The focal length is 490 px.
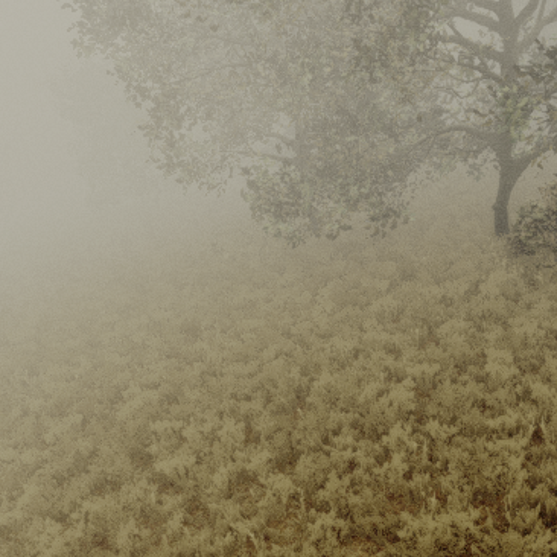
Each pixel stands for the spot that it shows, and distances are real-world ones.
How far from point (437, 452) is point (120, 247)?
1044 inches

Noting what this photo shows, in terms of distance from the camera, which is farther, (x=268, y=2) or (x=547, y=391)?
(x=268, y=2)

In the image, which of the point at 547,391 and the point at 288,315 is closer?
the point at 547,391

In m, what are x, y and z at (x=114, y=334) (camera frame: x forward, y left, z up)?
(14.55, 4.76, -1.70)

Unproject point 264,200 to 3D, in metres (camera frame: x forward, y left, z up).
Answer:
(18.38, 0.47, 2.76)

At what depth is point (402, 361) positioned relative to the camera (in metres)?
9.41

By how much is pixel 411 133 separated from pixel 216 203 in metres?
25.2

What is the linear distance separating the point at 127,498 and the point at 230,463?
174cm

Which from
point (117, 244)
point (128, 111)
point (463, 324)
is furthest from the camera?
point (128, 111)

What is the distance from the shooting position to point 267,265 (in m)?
18.7

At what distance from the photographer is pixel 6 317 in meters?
18.4

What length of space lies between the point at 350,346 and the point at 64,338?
9.81m

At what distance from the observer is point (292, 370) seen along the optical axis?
9.64m

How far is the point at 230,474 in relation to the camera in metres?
7.58

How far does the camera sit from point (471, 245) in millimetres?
14847

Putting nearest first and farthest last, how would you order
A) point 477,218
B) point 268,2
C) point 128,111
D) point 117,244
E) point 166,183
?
point 268,2
point 477,218
point 117,244
point 128,111
point 166,183

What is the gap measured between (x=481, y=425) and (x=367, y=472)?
195cm

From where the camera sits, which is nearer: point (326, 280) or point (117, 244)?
point (326, 280)

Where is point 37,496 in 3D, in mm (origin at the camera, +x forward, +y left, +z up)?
(7348, 3679, -3362)

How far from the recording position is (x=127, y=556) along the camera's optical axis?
245 inches
